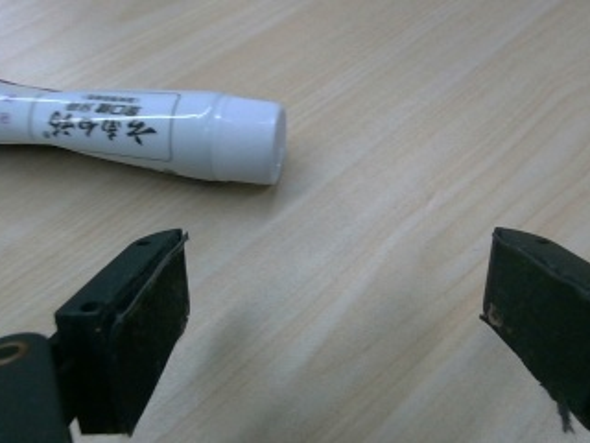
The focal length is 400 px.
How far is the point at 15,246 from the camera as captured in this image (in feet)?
0.441

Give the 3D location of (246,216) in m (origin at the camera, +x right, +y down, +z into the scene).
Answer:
(-0.017, -0.002, 0.137)

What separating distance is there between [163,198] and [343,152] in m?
0.067

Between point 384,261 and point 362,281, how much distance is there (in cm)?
1.0

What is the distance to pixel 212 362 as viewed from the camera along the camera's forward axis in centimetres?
11.5

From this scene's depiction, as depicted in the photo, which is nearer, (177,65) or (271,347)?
(271,347)

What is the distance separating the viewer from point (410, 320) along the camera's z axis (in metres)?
0.119

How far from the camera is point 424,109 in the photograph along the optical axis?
157mm

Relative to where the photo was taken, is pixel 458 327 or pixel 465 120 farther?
pixel 465 120

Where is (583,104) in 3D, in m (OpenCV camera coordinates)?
(0.117, -0.047, 0.157)

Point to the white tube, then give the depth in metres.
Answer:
[100,130], 0.123 metres

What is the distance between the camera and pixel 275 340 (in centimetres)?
11.8

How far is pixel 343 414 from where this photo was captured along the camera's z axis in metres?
0.108

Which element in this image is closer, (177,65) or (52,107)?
(52,107)

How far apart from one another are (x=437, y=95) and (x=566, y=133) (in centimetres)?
5.1

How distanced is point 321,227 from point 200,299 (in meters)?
0.045

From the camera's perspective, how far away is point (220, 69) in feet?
0.561

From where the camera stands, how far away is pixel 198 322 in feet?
0.396
